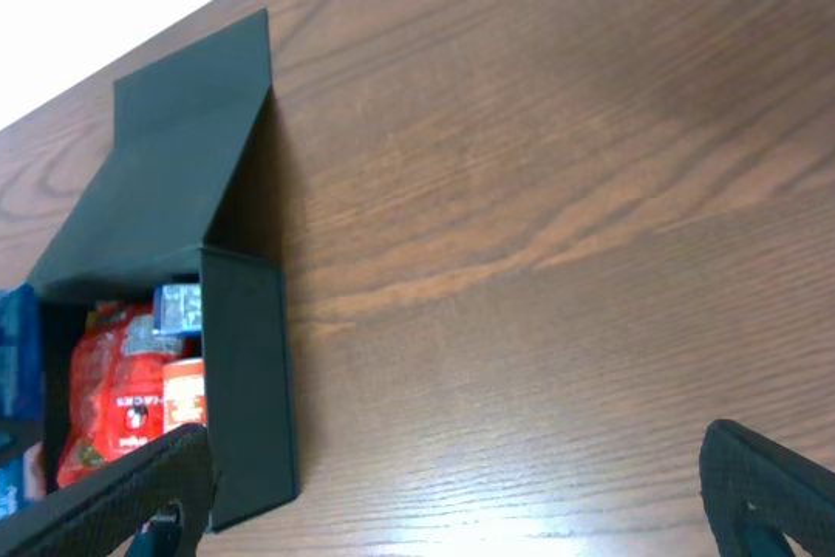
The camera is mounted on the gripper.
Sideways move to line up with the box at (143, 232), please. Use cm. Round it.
left by 23

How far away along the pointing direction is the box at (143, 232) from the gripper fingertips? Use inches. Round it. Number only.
11

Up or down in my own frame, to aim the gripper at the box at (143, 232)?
down

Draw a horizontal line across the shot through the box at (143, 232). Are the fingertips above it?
no

